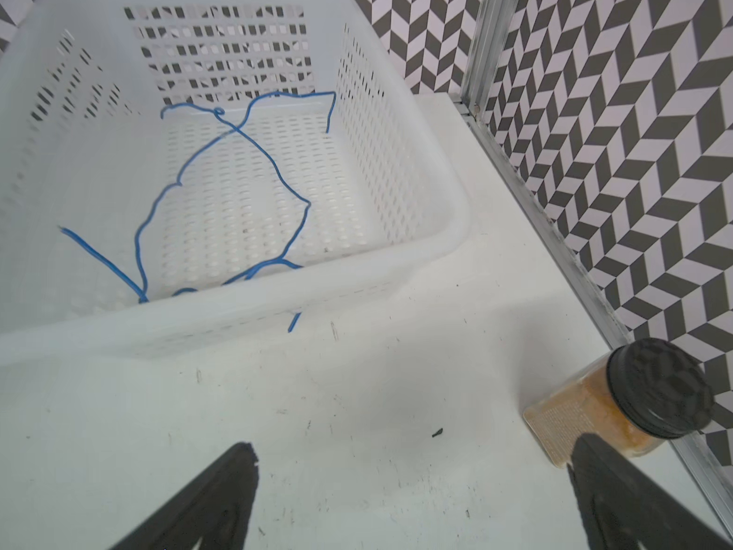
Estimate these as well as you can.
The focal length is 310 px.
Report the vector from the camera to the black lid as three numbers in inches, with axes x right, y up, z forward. (5.1, -2.0, 6.0)
